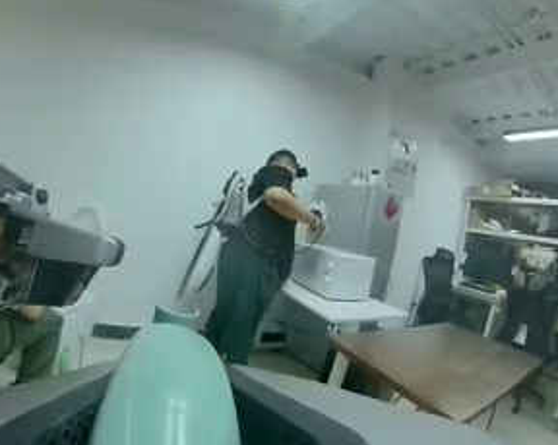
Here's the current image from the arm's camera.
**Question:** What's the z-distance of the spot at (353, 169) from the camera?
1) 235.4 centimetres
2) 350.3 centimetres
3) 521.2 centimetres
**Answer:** 2

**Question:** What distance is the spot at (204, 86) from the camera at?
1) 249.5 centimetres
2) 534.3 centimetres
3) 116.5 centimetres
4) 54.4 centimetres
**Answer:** 1

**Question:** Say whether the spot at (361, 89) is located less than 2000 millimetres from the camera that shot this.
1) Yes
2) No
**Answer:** 2

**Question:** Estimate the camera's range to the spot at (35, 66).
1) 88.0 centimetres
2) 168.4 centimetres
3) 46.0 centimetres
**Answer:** 2

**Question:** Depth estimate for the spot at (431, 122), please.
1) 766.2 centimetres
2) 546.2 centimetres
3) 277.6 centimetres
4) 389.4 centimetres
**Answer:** 4

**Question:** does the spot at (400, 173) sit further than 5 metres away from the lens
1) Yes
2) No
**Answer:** 2

